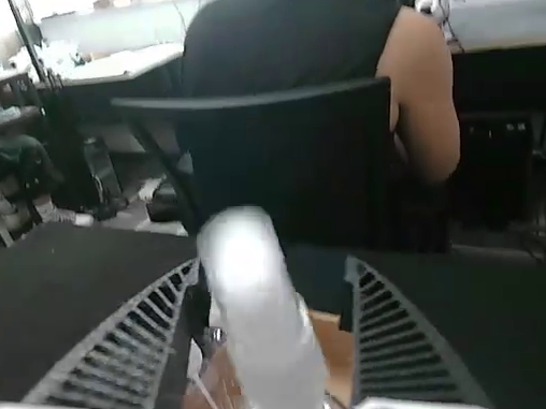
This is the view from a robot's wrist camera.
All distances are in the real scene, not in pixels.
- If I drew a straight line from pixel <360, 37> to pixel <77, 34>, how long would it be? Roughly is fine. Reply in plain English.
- Straight-line distance, pixel <360, 37> to pixel <77, 34>: 2852 mm.
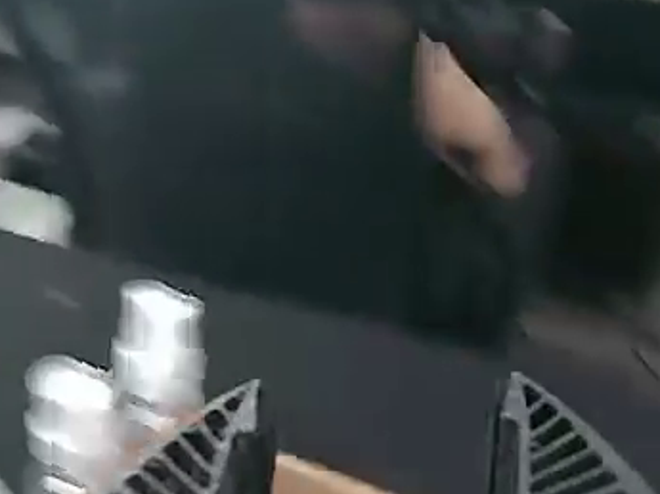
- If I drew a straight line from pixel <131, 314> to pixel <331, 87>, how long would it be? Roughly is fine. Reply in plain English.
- Straight-line distance, pixel <131, 314> to pixel <331, 87>: 262 mm.
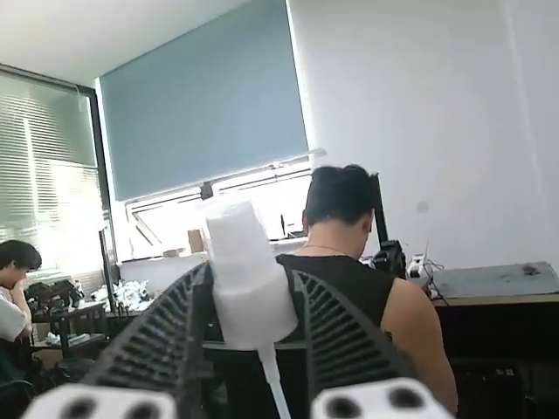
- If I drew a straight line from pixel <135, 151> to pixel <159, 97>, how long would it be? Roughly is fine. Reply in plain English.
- Straight-line distance, pixel <135, 151> to pixel <159, 97>: 511 mm.
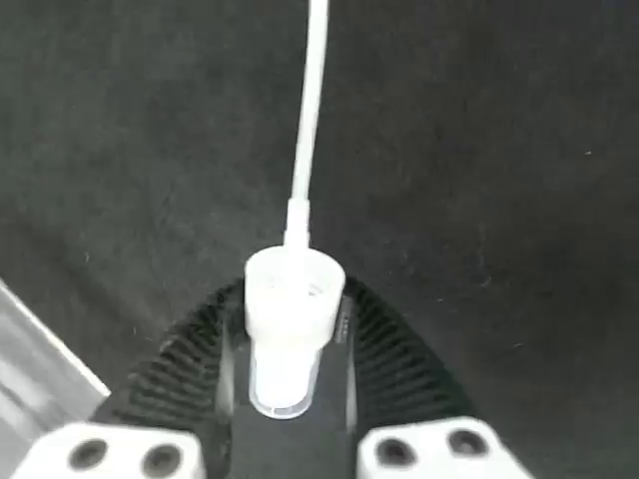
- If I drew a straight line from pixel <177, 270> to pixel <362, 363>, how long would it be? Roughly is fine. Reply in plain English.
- Straight-line distance, pixel <177, 270> to pixel <362, 363>: 103 mm.
